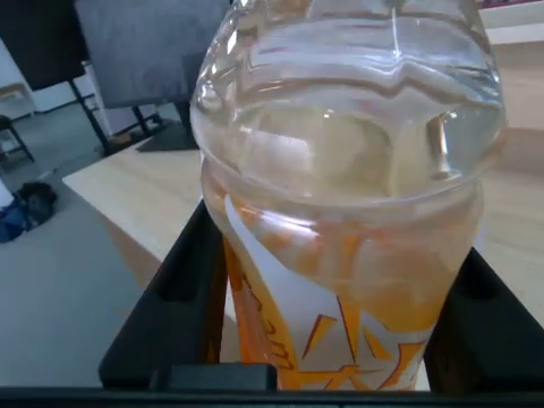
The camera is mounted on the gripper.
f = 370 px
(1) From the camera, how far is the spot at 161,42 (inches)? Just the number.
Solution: 36.9
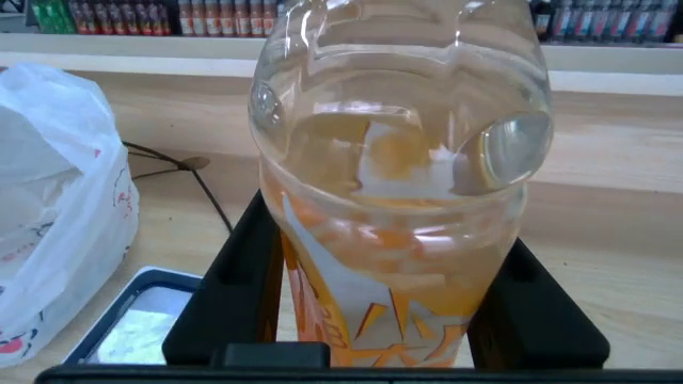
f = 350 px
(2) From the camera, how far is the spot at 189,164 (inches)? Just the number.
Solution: 22.1
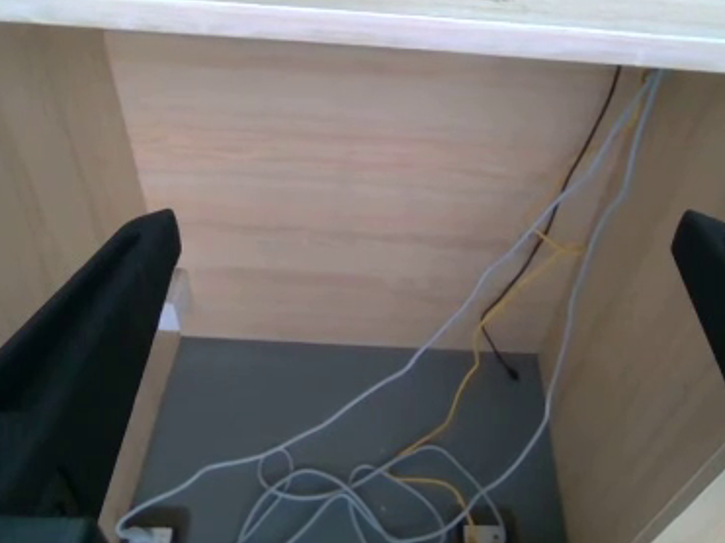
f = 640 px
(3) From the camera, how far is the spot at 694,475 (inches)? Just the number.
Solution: 28.9
